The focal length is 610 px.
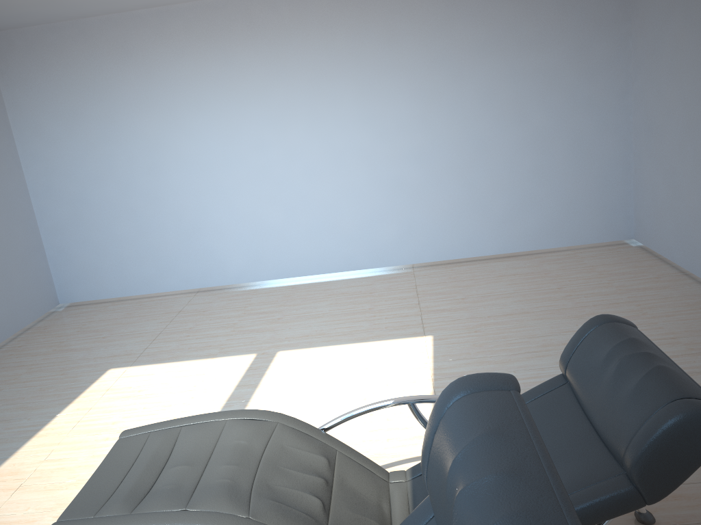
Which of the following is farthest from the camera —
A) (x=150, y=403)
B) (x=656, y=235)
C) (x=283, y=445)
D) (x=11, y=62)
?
(x=11, y=62)

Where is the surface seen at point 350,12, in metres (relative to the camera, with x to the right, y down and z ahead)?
(0.00, -2.42, 5.87)

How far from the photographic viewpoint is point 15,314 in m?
6.05

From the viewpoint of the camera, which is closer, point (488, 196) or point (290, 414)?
point (290, 414)

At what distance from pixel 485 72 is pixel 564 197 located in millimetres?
1521

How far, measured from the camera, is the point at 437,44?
5.91 metres

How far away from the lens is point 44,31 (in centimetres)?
605

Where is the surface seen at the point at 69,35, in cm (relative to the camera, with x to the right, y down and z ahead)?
(-280, -226, 605)

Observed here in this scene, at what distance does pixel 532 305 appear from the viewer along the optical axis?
5.01m

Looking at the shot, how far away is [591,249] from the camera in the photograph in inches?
249

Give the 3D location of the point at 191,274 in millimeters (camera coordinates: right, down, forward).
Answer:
(-1749, 132, 6671)

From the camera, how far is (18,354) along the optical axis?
553cm

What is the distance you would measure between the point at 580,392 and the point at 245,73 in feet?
16.2

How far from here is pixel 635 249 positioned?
6.12 meters

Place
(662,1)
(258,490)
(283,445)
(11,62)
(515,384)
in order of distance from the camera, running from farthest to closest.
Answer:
(11,62) > (662,1) > (283,445) > (258,490) > (515,384)

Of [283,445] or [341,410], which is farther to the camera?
[341,410]

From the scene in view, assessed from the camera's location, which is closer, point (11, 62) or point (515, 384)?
point (515, 384)

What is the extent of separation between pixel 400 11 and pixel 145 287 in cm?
396

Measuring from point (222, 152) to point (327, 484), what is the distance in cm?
470

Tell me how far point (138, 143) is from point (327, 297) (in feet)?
8.38

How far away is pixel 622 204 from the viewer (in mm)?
6231

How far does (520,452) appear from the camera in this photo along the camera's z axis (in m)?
1.02

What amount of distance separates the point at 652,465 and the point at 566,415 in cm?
50
